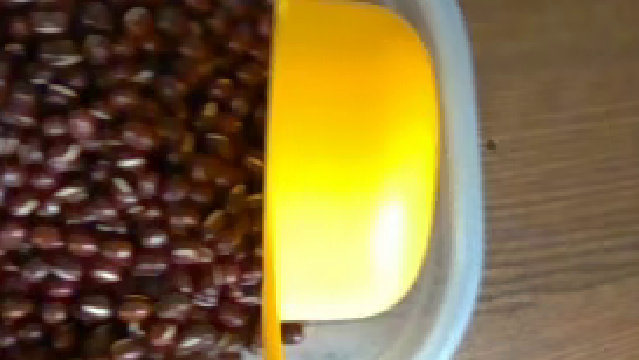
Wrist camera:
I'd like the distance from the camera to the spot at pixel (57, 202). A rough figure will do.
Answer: 16 centimeters
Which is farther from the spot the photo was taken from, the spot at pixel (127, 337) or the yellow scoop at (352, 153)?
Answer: the spot at pixel (127, 337)
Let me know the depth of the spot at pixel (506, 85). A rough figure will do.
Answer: 26 centimeters
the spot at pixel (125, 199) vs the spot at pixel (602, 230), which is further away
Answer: the spot at pixel (602, 230)
